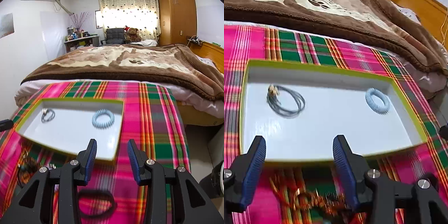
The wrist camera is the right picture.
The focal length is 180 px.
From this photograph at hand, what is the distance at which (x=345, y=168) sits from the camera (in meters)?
0.091

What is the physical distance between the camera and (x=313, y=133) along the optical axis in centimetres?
22.6

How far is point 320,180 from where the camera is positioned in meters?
0.193

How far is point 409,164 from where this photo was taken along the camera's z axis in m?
0.269

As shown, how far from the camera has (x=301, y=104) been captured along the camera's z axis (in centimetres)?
24.1

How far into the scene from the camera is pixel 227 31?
28.1cm

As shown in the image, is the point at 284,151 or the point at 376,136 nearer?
the point at 284,151

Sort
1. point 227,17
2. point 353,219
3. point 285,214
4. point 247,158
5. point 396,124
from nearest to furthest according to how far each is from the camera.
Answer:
1. point 247,158
2. point 285,214
3. point 353,219
4. point 396,124
5. point 227,17

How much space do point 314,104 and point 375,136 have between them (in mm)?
108

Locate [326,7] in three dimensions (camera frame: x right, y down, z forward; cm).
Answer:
(-2.9, -54.8, 81.8)

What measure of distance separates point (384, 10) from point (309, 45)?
1169mm

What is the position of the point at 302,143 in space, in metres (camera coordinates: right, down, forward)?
(-0.040, 0.039, 0.211)

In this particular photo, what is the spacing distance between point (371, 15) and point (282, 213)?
3.953ft

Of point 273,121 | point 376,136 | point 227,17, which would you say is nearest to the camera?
point 273,121

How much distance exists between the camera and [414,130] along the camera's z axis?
297 millimetres

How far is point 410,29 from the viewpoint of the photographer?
968 mm

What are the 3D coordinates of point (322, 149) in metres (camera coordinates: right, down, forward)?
(-0.016, 0.047, 0.217)

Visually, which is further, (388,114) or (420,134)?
(388,114)

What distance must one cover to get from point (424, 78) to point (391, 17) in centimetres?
62.3

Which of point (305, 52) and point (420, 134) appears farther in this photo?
point (305, 52)

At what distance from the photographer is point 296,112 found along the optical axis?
23.4 centimetres

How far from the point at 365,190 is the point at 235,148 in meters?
0.154

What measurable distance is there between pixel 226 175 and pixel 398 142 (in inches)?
10.63
